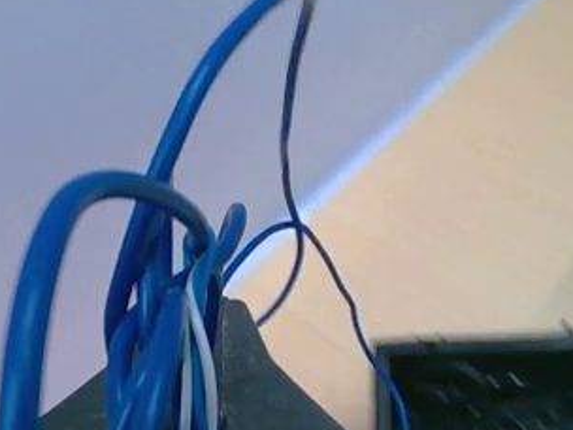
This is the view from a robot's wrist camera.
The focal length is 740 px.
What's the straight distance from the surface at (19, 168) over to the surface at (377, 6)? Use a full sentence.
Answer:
The 3D distance between the surface at (19, 168) and the surface at (377, 6) comes to 12.6 inches.
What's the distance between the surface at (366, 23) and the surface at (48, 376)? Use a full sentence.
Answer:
As the crow flies, the surface at (366, 23) to the surface at (48, 376) is 14.4 inches.
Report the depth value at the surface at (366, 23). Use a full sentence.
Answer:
By my estimate, the surface at (366, 23) is 23.4 inches from the camera.
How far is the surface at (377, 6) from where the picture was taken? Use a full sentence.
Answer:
The range from the camera to the surface at (377, 6) is 23.5 inches.
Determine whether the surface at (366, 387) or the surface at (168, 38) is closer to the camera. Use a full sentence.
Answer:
From the camera's viewpoint, the closer of the surface at (366, 387) and the surface at (168, 38) is the surface at (168, 38).
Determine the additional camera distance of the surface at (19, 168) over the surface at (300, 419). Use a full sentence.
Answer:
Subtracting the depth of the surface at (300, 419) from that of the surface at (19, 168) gives 13.0 inches.
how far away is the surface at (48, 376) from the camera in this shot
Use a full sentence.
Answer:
From the viewpoint of this photo, the surface at (48, 376) is 20.5 inches away.
